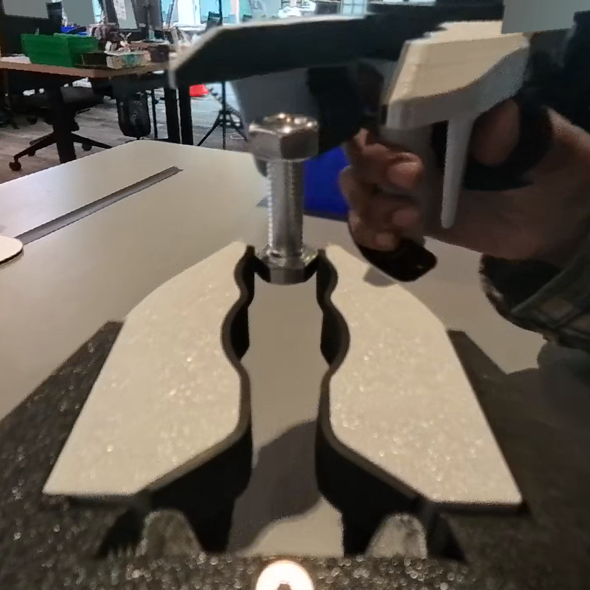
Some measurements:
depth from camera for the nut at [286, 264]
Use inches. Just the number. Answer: 4.9
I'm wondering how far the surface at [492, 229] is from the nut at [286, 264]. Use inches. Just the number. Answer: 5.5
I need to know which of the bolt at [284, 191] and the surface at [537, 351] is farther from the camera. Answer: surface at [537, 351]
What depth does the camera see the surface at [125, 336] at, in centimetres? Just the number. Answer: 9.0
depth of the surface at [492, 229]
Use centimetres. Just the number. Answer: 22.2
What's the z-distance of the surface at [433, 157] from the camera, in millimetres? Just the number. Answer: 195
